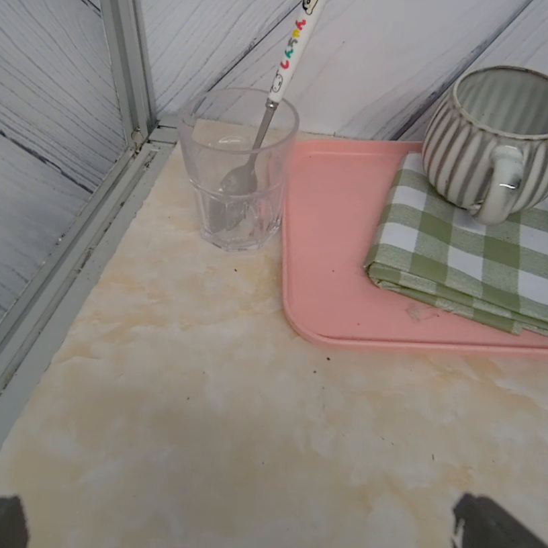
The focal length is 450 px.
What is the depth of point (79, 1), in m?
0.39
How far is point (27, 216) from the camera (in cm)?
37.5
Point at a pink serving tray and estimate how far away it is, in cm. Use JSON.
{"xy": [327, 218], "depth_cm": 36.8}
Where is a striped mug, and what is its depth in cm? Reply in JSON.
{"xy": [501, 134], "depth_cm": 30.1}
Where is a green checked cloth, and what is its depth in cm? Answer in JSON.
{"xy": [487, 261], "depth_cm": 31.8}
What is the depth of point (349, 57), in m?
0.40
